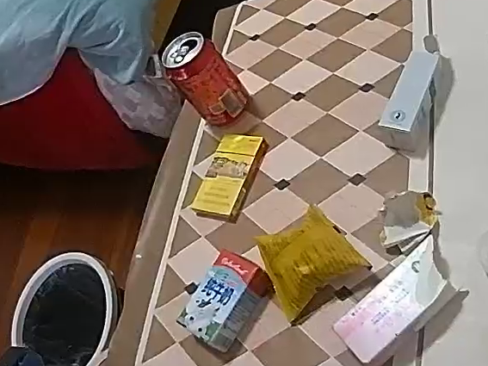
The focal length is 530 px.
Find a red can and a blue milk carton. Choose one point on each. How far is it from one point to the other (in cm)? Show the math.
Red can: pixel (206, 87), depth ≈ 58.2 cm
Blue milk carton: pixel (224, 307), depth ≈ 48.0 cm
Offset in the image plane ≈ 22.5 cm
Depth offset = 58.2 - 48.0 = 10.2 cm
Total distance = √(offset in the image plane² + depth offset²) = √(22.5² + 10.2²) = 24.7 cm
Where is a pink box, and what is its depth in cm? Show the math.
Location: (398, 311)
Opposite edges: (349, 350), (437, 268)
Apparent size = √((437 - 349)² + (350 - 268)²) = 120 px
Actual size ≈ 9.6 cm
Distance = focal length × actual size / apparent size = 530 × 9.6 / 120 = 42.4 cm
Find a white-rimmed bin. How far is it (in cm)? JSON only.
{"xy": [64, 305], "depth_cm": 94.8}
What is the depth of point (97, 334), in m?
1.002
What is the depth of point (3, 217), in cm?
150.3
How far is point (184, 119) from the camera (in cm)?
68.0
